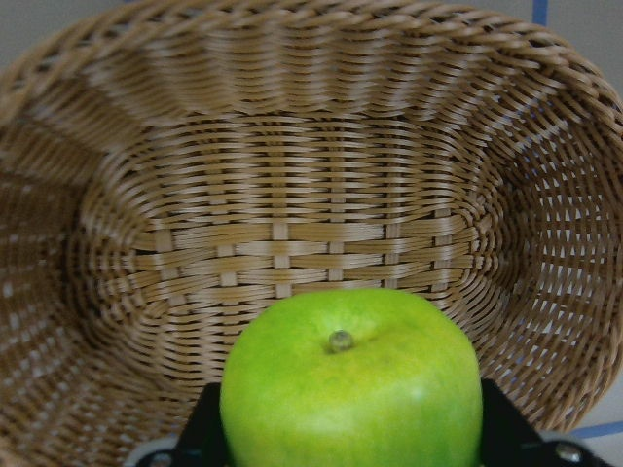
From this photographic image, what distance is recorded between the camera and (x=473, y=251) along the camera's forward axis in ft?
0.960

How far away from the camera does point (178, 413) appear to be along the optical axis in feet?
0.858

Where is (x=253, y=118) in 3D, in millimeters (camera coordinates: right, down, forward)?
(-33, -63, 249)

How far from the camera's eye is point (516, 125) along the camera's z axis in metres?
0.265

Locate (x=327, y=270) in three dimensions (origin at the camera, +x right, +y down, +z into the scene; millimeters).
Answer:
(8, 22, 272)

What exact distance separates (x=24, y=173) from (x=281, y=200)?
0.409ft

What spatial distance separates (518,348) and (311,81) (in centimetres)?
21.2

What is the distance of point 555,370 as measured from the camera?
271 mm

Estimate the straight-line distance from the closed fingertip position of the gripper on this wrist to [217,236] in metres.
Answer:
0.129

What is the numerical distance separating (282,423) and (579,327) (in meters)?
0.230

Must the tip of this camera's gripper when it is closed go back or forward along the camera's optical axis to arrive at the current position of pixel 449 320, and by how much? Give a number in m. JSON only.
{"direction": "back", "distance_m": 0.018}

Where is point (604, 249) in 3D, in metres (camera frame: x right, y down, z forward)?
(0.171, 0.009, 0.264)

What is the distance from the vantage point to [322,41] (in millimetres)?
208

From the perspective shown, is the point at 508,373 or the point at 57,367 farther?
the point at 508,373

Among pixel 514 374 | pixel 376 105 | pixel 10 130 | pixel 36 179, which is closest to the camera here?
pixel 10 130

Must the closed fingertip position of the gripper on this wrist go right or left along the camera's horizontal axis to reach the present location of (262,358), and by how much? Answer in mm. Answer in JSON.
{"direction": "left", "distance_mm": 26}

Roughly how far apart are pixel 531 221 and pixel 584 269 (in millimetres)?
43

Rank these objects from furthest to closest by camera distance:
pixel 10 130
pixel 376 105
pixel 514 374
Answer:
pixel 514 374 > pixel 376 105 > pixel 10 130

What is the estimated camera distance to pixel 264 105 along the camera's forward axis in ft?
0.804

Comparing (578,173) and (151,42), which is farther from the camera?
(578,173)

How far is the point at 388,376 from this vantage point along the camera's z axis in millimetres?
116

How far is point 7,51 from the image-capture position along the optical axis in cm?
22.3

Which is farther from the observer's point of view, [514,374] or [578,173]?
[514,374]

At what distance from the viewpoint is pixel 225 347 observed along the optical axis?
0.878ft

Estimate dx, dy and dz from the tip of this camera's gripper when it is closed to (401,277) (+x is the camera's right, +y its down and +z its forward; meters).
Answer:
(0.043, -0.030, 0.123)

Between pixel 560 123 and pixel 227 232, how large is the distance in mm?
193
